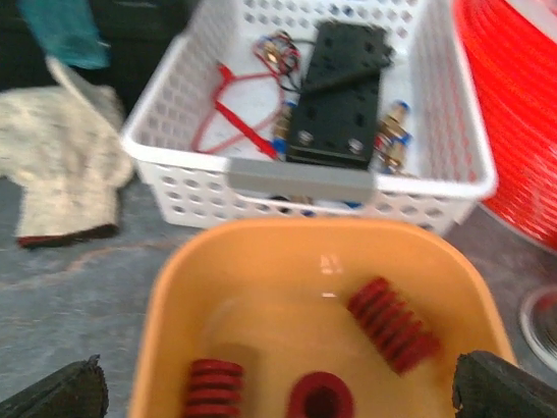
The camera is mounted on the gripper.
In a straight line, how far is the red spring at x=400, y=336 from the fingertips?
14.3 centimeters
Determine the left-right offset of the orange bin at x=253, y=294 from the fingertips.
1.1 centimeters to the left
what's the forward distance to the orange bin from the fingertips along the tool axis
13.8 centimeters
